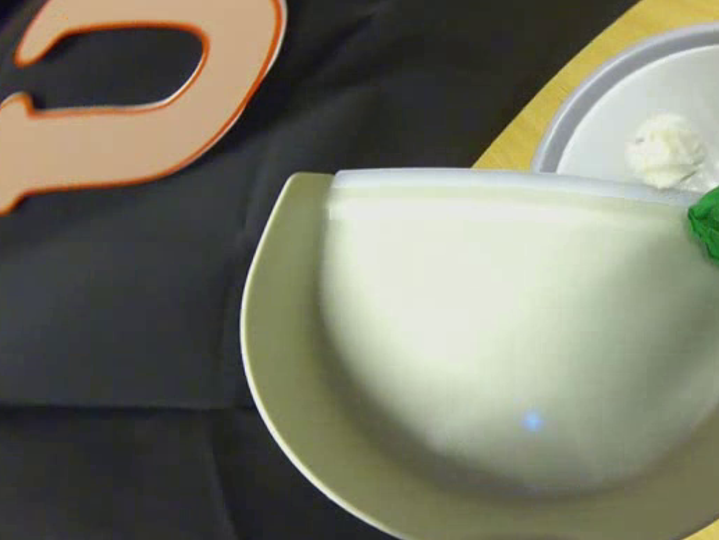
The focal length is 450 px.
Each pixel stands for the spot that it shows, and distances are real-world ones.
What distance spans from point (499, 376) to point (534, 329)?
0.063 feet

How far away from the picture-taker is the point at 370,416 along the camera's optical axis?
0.127 metres

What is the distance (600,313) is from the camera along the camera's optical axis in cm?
11.6

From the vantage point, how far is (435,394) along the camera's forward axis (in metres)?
0.125

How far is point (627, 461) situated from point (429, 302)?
0.270 ft

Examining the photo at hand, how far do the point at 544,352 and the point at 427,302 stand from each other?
0.039 meters

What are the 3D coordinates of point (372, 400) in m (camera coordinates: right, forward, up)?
(0.002, 0.129, -0.044)

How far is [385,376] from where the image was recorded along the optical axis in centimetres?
13.1

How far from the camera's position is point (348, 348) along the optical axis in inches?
5.36

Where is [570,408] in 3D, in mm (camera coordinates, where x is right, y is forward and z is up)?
(60, 111, -46)

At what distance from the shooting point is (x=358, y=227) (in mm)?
145

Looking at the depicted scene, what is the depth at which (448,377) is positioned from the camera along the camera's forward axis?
125mm

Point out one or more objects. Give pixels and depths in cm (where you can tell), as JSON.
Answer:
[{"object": "black cloth wall", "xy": [104, 302]}, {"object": "white paper ball", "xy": [666, 148]}, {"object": "dustpan", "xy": [529, 356], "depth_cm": 11.9}]

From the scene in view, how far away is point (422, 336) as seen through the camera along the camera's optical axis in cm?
13.0

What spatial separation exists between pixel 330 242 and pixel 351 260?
11 millimetres
